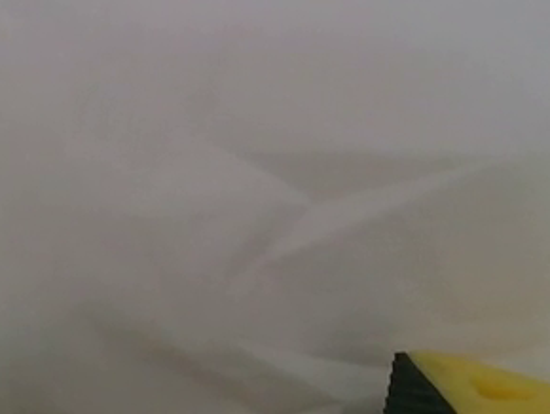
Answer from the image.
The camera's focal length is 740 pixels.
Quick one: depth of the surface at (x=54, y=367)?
Approximately 92 millimetres
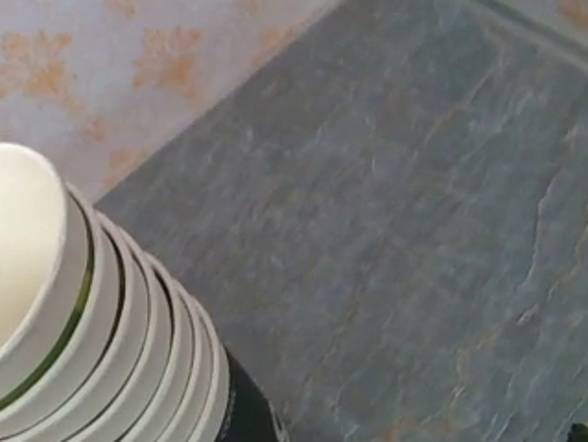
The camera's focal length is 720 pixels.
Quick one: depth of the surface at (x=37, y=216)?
Approximately 223 millimetres
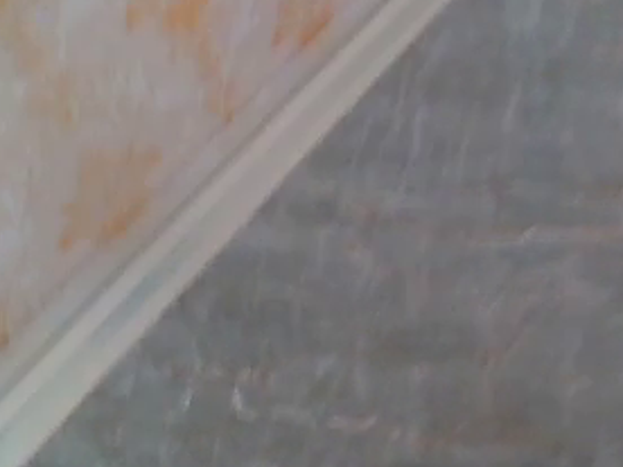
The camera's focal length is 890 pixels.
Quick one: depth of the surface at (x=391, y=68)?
Approximately 368 millimetres
